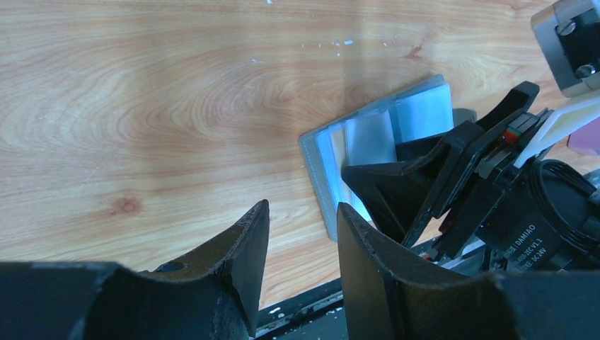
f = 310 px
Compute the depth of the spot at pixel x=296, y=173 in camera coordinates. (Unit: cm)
24.5

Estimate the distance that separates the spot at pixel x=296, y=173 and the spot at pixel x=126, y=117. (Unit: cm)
12.3

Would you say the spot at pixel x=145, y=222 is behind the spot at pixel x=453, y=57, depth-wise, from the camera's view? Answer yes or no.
No

